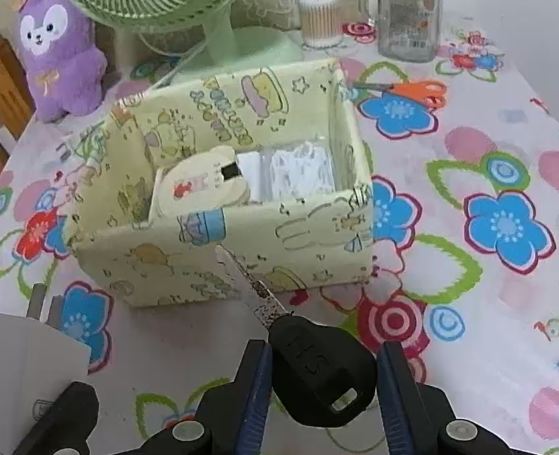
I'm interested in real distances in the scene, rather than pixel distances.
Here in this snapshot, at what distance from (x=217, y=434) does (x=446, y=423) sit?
4.8 cm

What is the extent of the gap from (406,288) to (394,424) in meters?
0.209

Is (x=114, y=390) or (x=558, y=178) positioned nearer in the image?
(x=114, y=390)

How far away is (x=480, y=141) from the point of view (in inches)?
14.13

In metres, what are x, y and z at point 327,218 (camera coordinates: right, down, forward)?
(0.027, -0.005, 0.227)

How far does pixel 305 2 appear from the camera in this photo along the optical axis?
0.462m

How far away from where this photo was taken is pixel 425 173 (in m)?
0.345

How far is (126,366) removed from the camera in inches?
11.20

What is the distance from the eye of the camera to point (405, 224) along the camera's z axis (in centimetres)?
31.6

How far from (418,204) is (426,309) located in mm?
97

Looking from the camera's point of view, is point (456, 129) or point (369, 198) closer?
point (369, 198)

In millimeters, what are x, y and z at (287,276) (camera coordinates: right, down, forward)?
(5, 33, 273)

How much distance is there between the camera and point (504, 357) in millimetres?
237

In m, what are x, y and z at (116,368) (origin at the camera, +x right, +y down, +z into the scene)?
(-0.128, 0.105, 0.286)

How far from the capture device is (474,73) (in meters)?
0.430

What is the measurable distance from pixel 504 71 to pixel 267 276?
0.395 m

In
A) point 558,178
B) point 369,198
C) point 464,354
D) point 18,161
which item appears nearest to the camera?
point 369,198

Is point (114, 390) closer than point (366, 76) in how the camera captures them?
Yes

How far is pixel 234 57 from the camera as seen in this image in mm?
478

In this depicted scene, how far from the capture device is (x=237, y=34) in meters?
0.518

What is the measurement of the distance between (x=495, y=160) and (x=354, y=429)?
27.0 cm

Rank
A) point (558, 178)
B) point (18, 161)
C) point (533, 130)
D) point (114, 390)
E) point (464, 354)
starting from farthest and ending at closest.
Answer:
point (18, 161)
point (533, 130)
point (558, 178)
point (114, 390)
point (464, 354)

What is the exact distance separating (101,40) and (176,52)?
0.411 feet
